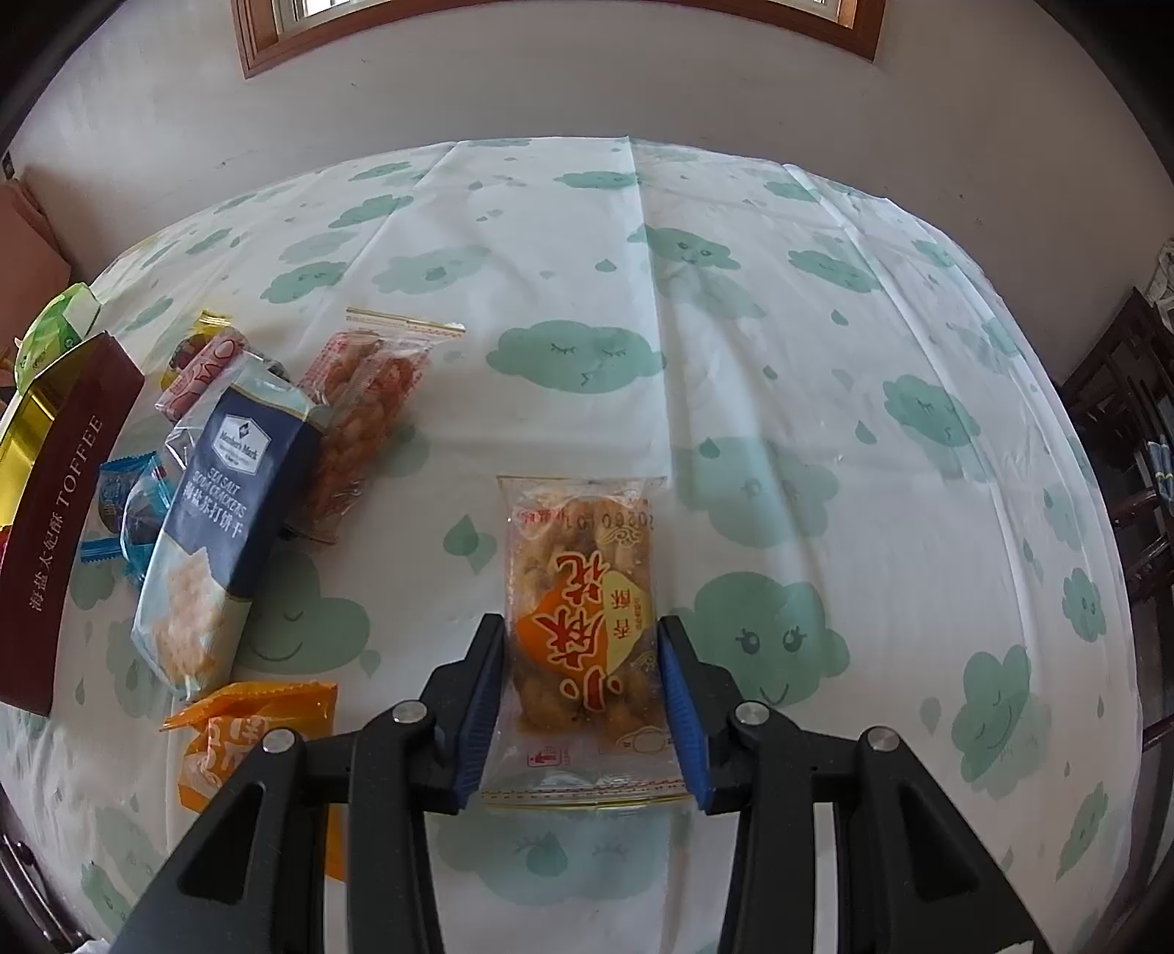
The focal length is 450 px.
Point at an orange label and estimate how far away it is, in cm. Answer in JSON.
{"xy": [585, 627], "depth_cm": 10.8}
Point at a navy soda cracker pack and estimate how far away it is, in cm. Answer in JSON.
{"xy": [254, 452], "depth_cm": 11.5}
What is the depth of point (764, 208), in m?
0.272
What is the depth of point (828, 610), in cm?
13.1
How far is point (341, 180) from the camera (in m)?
0.316
